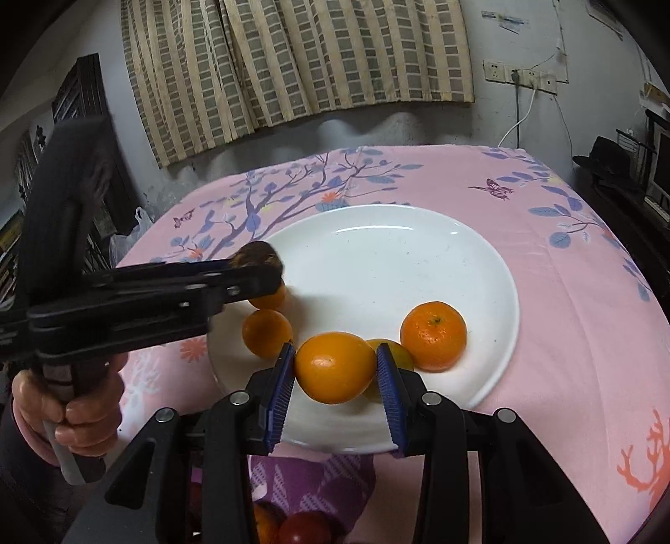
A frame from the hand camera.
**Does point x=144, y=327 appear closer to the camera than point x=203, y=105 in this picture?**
yep

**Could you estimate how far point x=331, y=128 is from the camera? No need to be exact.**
34 inches

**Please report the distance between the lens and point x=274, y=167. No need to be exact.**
23 inches

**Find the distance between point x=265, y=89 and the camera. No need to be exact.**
26 inches

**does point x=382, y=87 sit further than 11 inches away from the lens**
yep

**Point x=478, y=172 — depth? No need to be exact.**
15 inches

